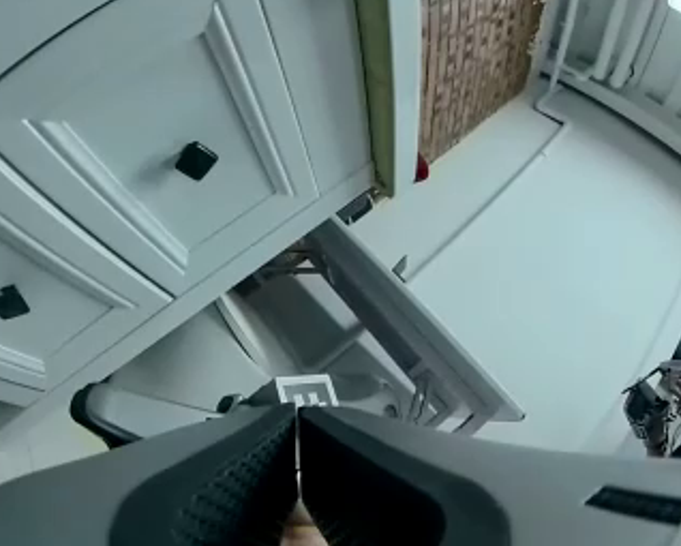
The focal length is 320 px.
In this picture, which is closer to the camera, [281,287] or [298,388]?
[298,388]

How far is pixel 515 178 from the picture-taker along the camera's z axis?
1.427 m

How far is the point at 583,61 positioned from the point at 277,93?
217.5cm

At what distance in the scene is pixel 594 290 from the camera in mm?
1191

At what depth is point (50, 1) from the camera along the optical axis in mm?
109

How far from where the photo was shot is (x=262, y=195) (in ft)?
1.138

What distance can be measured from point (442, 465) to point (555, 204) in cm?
166.7

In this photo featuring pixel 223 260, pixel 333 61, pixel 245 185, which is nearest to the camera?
pixel 333 61

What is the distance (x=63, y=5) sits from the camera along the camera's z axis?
11.6cm

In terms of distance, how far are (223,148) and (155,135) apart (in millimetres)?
66

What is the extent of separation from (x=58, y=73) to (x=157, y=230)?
0.171 m

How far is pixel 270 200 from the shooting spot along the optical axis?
0.358 meters

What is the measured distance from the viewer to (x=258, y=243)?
0.397 metres

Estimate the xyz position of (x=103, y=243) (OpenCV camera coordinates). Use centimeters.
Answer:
(-22.8, -2.5, 26.4)

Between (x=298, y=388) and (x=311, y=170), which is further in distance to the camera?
(x=311, y=170)

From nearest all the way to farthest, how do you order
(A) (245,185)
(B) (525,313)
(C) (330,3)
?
(C) (330,3), (A) (245,185), (B) (525,313)

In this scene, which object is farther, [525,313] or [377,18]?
[525,313]

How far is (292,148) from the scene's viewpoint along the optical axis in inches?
12.66

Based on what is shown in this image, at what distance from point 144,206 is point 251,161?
0.115 meters

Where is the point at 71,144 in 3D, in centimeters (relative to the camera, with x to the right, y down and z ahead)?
(-20.0, -9.3, 18.2)

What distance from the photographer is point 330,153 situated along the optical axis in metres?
0.363

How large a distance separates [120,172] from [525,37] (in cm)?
175.1

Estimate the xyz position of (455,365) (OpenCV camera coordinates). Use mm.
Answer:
(203, 164, 556)
